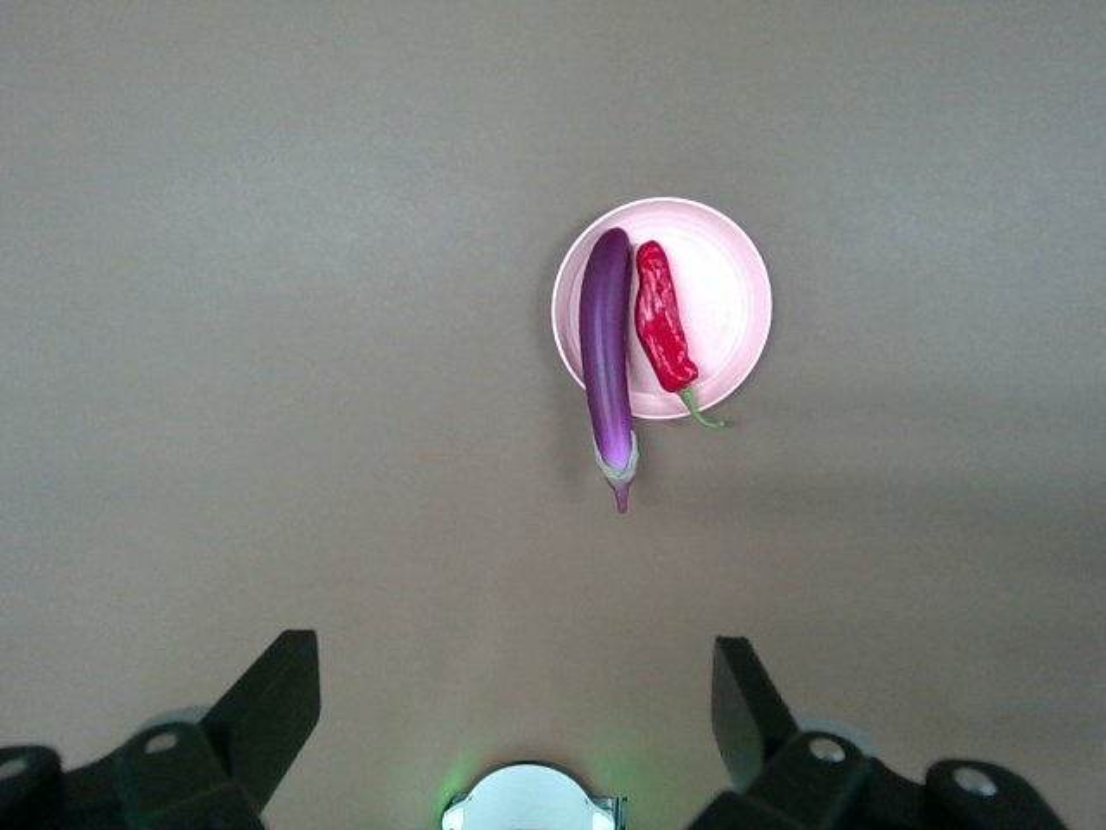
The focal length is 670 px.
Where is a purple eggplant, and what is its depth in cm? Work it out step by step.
Pixel: (605, 293)
Edge pixels: (603, 234), (611, 485)
Span in the image = √((611 - 603)² + (485 - 234)²) = 251 px
Physical span ≈ 21.9 cm
Distance = focal length × physical span / span in the image = 670 × 21.9 / 251 = 58.5 cm
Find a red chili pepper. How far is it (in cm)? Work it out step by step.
Pixel: (659, 327)
Edge pixels: (637, 252), (693, 416)
Span in the image = √((693 - 637)² + (416 - 252)²) = 173 px
Physical span ≈ 15.6 cm
Distance = focal length × physical span / span in the image = 670 × 15.6 / 173 = 60.4 cm
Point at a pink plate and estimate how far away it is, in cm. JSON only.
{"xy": [719, 275], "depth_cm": 61.9}
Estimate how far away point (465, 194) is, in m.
0.614
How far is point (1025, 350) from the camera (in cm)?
63.4
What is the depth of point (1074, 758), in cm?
71.2
